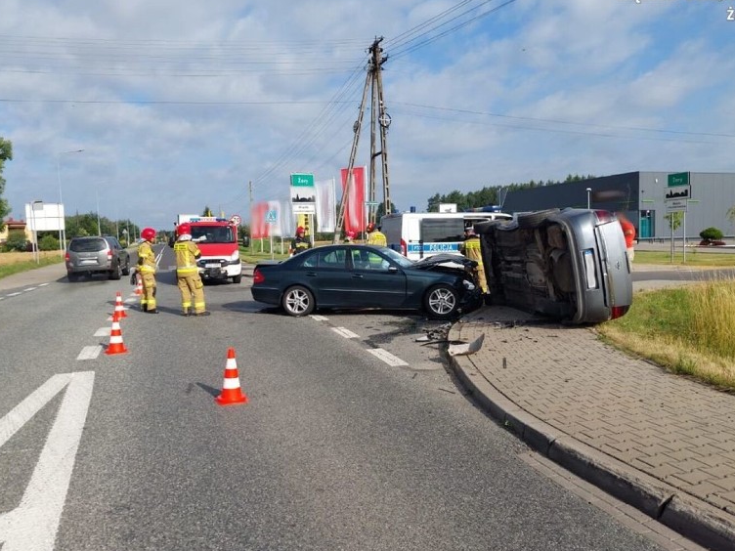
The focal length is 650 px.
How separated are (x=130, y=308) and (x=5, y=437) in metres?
9.91

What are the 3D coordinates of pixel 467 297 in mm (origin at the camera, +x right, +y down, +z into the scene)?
(1898, 417, 12312)

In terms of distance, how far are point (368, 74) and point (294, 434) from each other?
25731 millimetres

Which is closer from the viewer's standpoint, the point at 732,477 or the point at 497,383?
the point at 732,477

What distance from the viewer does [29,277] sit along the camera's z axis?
30.0 m

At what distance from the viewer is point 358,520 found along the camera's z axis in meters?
3.74

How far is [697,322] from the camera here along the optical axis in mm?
8935

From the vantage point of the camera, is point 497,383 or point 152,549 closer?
point 152,549

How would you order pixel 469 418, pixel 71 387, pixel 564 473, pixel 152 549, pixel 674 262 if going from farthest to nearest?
pixel 674 262, pixel 71 387, pixel 469 418, pixel 564 473, pixel 152 549

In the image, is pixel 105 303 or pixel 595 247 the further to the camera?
pixel 105 303

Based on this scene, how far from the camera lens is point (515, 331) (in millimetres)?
9559

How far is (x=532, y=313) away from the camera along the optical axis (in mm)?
10869

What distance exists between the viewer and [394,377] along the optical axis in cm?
748

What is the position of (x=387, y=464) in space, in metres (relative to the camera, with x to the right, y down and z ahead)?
(0.14, 1.35, 4.64)

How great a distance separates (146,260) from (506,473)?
10669mm

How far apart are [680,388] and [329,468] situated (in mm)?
3623

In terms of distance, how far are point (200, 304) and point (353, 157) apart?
18741 mm

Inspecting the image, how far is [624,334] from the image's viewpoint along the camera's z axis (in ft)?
29.2

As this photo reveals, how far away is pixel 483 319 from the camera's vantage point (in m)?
10.8

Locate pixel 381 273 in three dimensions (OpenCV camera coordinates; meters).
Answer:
(0.27, -0.05, 12.44)

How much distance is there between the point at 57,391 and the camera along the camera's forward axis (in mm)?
6902

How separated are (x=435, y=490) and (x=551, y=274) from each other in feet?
19.8

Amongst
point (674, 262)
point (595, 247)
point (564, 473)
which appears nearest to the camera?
point (564, 473)
